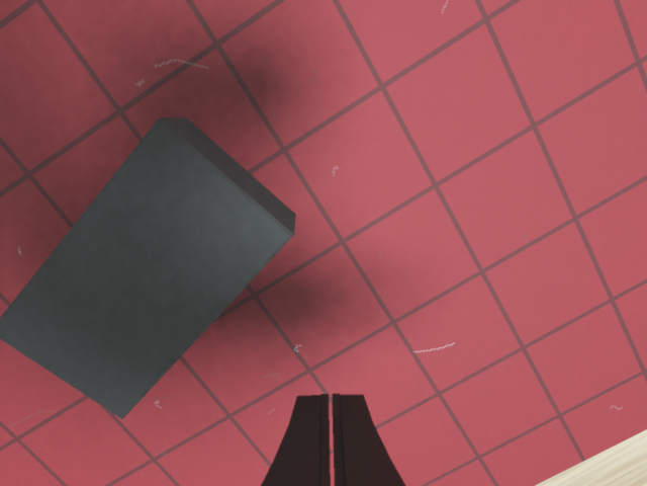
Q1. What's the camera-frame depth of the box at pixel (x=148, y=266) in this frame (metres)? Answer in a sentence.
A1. The camera sees the box at pixel (x=148, y=266) at a depth of 0.104 m.

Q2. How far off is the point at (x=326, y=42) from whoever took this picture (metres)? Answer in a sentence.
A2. The distance between the lens and the point at (x=326, y=42) is 0.114 m.

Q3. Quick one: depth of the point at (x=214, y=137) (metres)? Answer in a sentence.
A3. The camera is separated from the point at (x=214, y=137) by 0.120 m.

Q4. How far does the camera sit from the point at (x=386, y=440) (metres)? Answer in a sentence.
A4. Measured from the camera, the point at (x=386, y=440) is 0.152 m away.

